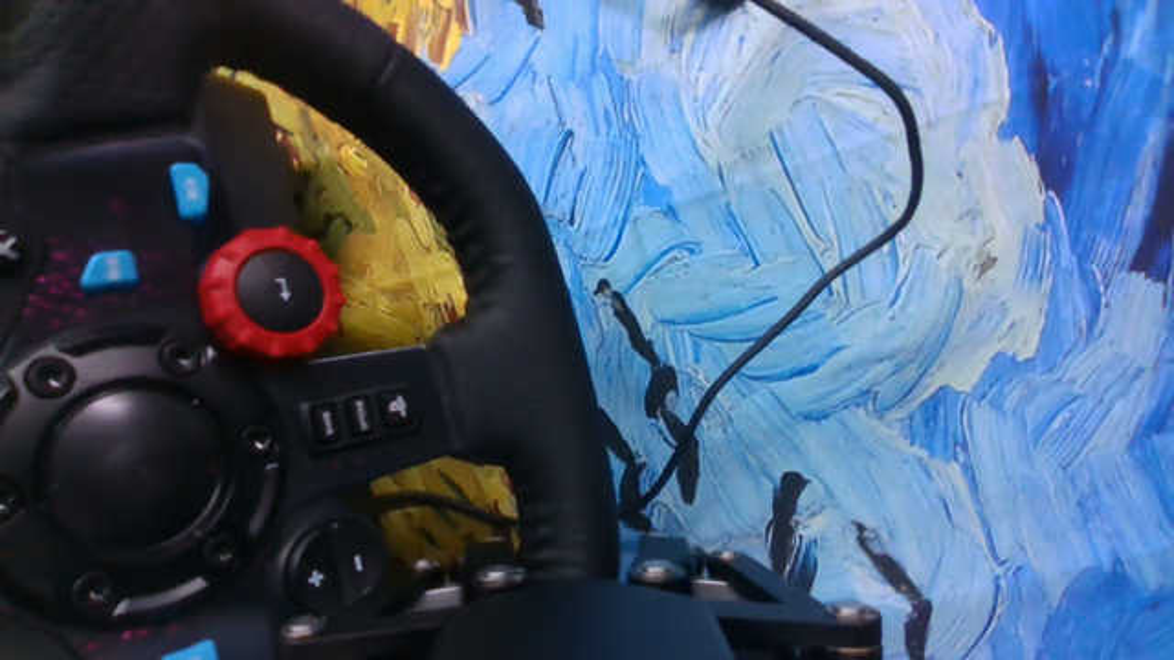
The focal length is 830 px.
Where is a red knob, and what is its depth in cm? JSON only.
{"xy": [270, 290], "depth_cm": 21.7}
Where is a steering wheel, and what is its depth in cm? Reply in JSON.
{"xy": [107, 63], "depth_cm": 19.9}
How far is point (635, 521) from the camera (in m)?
0.345
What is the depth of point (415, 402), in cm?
24.0
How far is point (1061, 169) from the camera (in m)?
0.331
